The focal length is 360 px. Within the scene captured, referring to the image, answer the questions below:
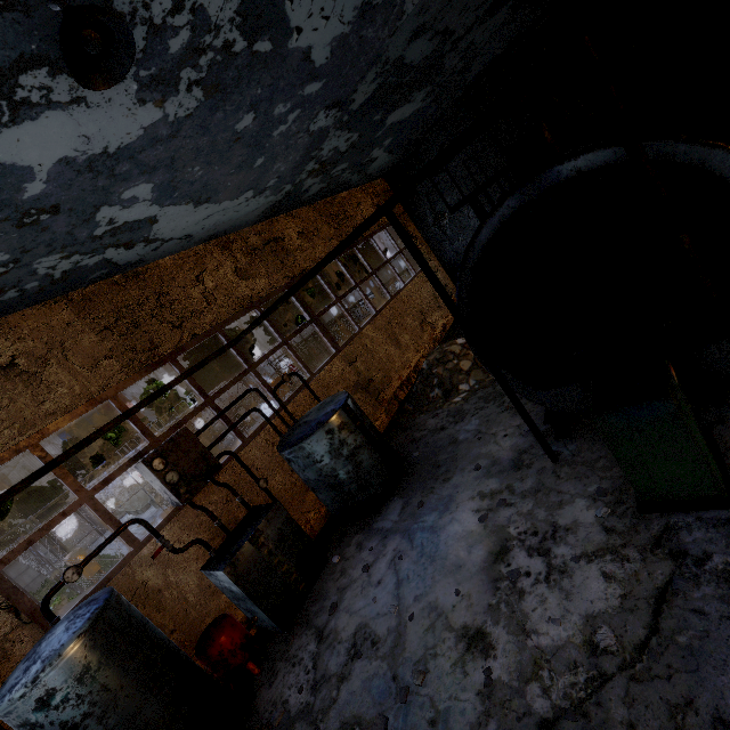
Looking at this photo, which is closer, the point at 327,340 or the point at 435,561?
the point at 435,561

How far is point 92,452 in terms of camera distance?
34688 millimetres

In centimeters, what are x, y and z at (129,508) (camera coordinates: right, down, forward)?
(-1429, 868, 2214)

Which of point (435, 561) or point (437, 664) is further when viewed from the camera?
point (435, 561)

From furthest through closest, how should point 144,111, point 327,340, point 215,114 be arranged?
point 327,340
point 215,114
point 144,111

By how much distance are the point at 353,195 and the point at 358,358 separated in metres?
7.12

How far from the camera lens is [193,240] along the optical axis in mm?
8312

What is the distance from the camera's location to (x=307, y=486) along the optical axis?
854cm

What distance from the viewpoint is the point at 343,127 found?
840 cm

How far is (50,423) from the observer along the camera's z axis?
19.2 feet

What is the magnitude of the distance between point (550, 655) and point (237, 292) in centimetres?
878

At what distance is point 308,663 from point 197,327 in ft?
21.4

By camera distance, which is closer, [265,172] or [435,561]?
[435,561]

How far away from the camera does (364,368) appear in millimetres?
11266

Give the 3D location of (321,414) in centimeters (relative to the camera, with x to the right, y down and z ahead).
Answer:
(-96, 108, 796)

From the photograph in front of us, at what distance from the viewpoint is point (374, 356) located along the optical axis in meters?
11.8

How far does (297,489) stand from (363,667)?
13.3 feet

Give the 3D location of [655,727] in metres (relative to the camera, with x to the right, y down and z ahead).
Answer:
(2.20, 2.74, 2.76)

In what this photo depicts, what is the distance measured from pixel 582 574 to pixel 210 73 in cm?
711

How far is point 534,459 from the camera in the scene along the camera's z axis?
593 cm

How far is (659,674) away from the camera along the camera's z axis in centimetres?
298

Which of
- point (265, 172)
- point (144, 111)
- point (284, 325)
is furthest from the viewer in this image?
point (284, 325)

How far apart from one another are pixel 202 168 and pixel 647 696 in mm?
8238
